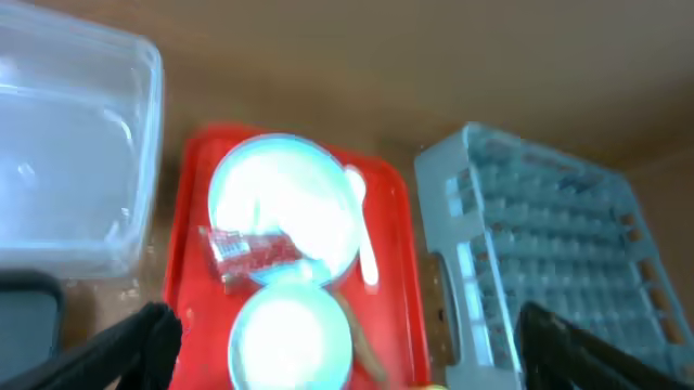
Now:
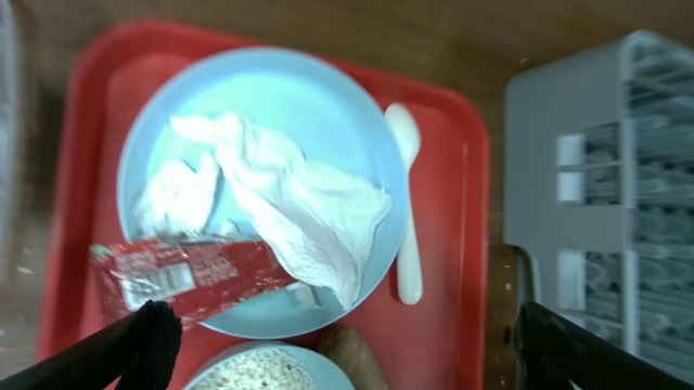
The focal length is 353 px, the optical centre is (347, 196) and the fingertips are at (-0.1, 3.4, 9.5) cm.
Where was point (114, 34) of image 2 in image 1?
[201, 129]
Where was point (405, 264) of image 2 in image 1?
[365, 260]
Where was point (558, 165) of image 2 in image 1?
[447, 196]
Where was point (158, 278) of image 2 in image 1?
[232, 246]
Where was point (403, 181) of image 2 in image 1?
[359, 208]
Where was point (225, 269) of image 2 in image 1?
[266, 245]
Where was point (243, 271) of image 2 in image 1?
[275, 247]
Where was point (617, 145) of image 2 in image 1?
[470, 179]
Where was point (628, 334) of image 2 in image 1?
[497, 287]
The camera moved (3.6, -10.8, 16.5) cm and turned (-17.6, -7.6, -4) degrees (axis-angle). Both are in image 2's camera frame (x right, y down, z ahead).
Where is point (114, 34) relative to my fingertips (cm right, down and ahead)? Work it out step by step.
In image 1: (201, 129)
Lens distortion: small
Corrected for the turn = (201, 129) rotated by (17.6, 7.6, 4) degrees = (249, 2)
Disparity in x = 249 - 114 = 135 px
Pixels from centre = 249 - 347 = -98 px
Depth = (focal length * move right - pixels from centre * move ahead) / disparity = (353 * 3.6 - (-98) * 16.5) / 135 = (1270.8 - (-1617)) / 135 = 2887.8 / 135 = 21.4 cm
Right of the camera: about -14.3 cm
Down from the camera: about -10.0 cm
From the fingertips = (right, down, depth) - fingertips = (-14.3, -10.0, 21.4) - (-0.1, 3.4, 9.5) = (-14.2, -13.4, 11.9) cm
If I closed now, would that point be between the fingertips? no
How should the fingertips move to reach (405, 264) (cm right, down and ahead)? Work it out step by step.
In image 1: (365, 260)
Lens distortion: small
Corrected for the turn = (365, 260) rotated by (17.6, 7.6, 4) degrees = (412, 153)
Disparity in y = 153 - 264 = -111 px
Pixels from centre = 153 - 196 = -43 px
Depth = (focal length * move down - pixels from centre * move ahead) / disparity = (353 * (-10.8) - (-43) * 16.5) / (-111) = (-3812.4 - (-709.5)) / (-111) = -3102.9 / (-111) = 28.0 cm
Right of the camera = (x - centre x) * depth / focal length = (405 - 347) * 28.0 / 353 = 4.6 cm
Down from the camera = (y - centre y) * depth / focal length = (264 - 196) * 28.0 / 353 = 5.4 cm
From the fingertips = (right, down, depth) - fingertips = (4.6, 5.4, 28.0) - (-0.1, 3.4, 9.5) = (4.7, 2.0, 18.5) cm
If I closed now, would that point be between the fingertips? no
